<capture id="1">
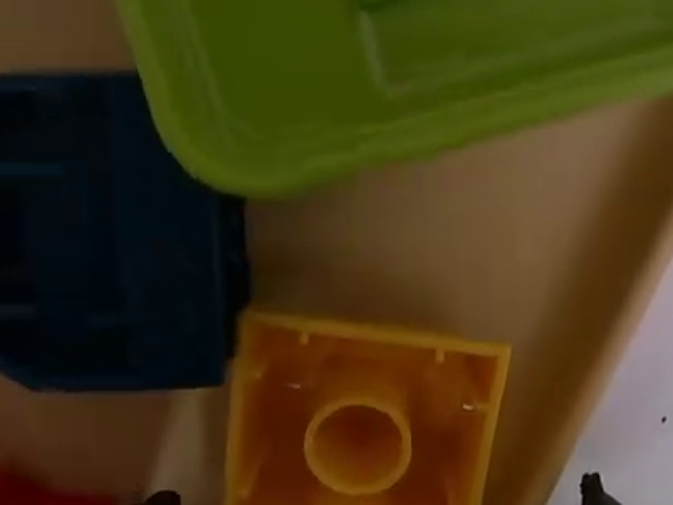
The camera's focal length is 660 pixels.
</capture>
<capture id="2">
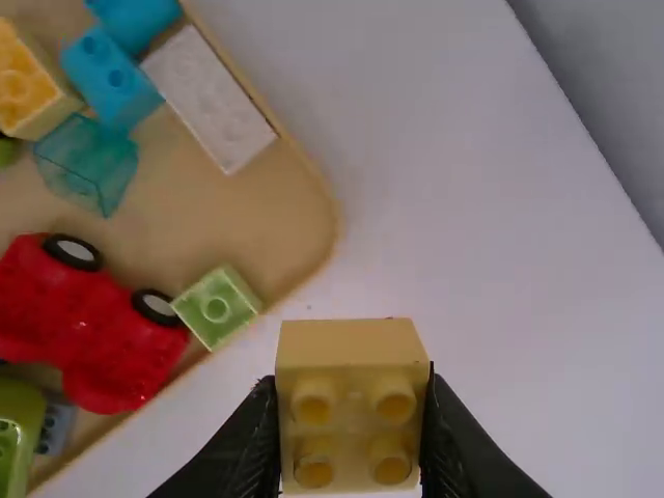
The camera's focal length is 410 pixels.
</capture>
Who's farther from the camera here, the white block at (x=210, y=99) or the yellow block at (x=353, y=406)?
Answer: Comparing the yellow block at (x=353, y=406) and the white block at (x=210, y=99), the more distant object is the white block.
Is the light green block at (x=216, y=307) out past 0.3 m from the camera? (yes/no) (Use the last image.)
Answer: No
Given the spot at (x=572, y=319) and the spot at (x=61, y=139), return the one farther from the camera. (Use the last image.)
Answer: Comparing how far the spot at (x=572, y=319) and the spot at (x=61, y=139) are from the camera, the farther is the spot at (x=572, y=319).
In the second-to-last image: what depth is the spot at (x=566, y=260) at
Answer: The estimated depth of the spot at (x=566, y=260) from the camera is 0.091 m.
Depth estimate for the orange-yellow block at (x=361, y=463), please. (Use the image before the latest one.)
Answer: The range from the camera to the orange-yellow block at (x=361, y=463) is 0.078 m.
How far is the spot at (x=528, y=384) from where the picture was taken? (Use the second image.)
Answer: Relative to the camera, the spot at (x=528, y=384) sits at a depth of 0.249 m.
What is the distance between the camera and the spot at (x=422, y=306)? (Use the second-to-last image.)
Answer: The camera is separated from the spot at (x=422, y=306) by 0.095 m.
